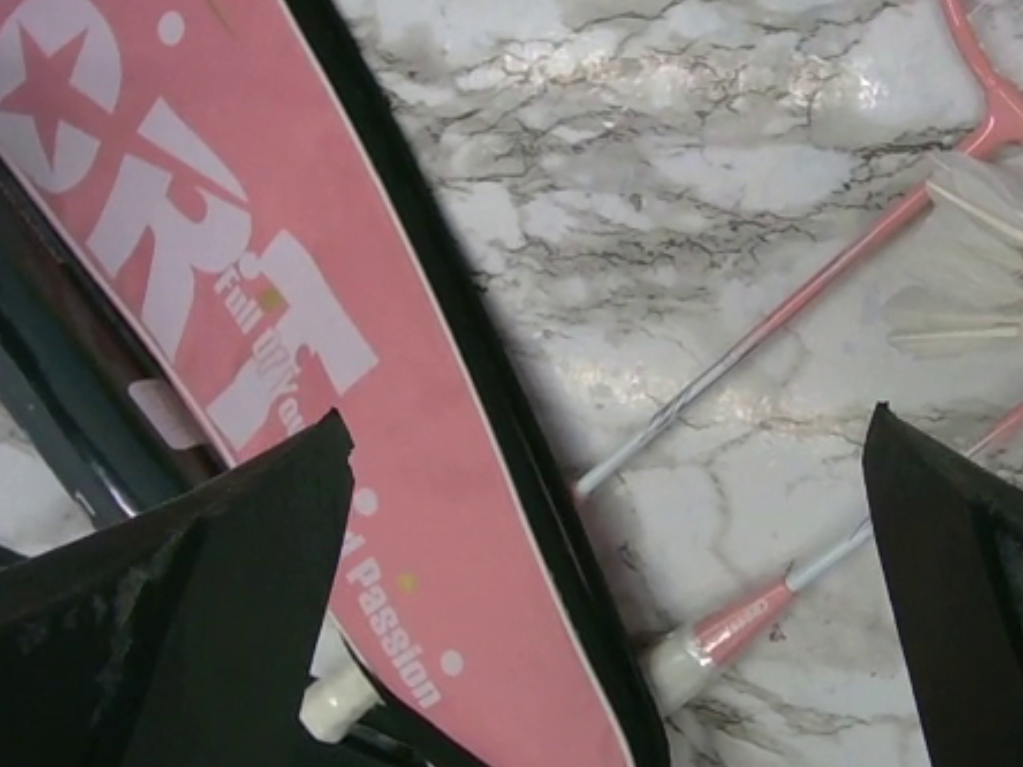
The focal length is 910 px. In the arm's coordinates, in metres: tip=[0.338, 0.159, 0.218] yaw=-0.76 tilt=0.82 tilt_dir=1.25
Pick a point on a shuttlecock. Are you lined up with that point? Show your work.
Shuttlecock: pixel (1008, 275)
Spot straight below the gripper: (853, 295)
Offset right in the image: about 0.054 m
Offset up in the image: about 0.014 m
Image right, in the arm's axes = (cos(yaw), sin(yaw)) = (cos(-0.76), sin(-0.76)) = (0.725, -0.689)
Image up, in the arm's axes = (-sin(yaw), cos(yaw)) = (0.689, 0.725)
Move = offset right * image right + offset up * image up = 0.054 * (0.725, -0.689) + 0.014 * (0.689, 0.725) = (0.049, -0.027) m
Goal = tip + move = (0.338, 0.159) + (0.049, -0.027) = (0.387, 0.132) m
Distance to move = sqrt(0.049^2 + (-0.027)^2) = 0.056 m
Lined up (within 0.02 m)? 0.056 >= 0.02, so no
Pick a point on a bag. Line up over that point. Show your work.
Bag: pixel (116, 1)
Spot straight below the gripper: (853, 295)
Offset right in the image: about -0.352 m
Offset up in the image: about 0.132 m
Image right, in the arm's axes = (cos(yaw), sin(yaw)) = (cos(-0.76), sin(-0.76)) = (0.725, -0.689)
Image up, in the arm's axes = (-sin(yaw), cos(yaw)) = (0.689, 0.725)
Move = offset right * image right + offset up * image up = -0.352 * (0.725, -0.689) + 0.132 * (0.689, 0.725) = (-0.164, 0.338) m
Goal = tip + move = (0.338, 0.159) + (-0.164, 0.338) = (0.174, 0.497) m
Distance to move = sqrt((-0.164)^2 + 0.338^2) = 0.376 m
Lined up before moving (within 0.02 m)? 0.376 >= 0.02, so no
